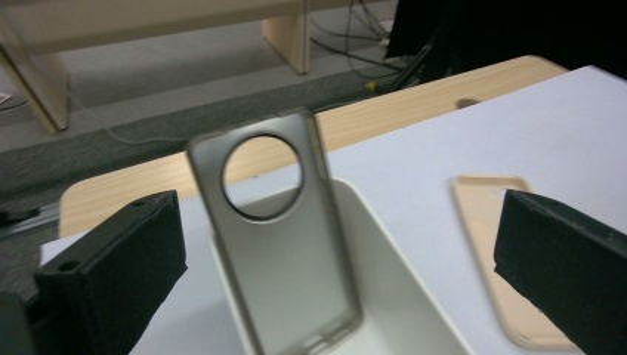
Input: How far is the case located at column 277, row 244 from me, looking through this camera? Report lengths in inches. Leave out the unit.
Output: 8.1
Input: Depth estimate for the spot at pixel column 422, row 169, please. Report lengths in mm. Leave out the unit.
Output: 362
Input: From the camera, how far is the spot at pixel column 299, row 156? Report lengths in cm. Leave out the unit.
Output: 20.4
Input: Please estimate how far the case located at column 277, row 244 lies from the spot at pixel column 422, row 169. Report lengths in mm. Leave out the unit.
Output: 221
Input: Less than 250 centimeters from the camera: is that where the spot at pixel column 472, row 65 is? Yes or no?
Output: yes
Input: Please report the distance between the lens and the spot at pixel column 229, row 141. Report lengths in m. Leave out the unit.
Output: 0.181
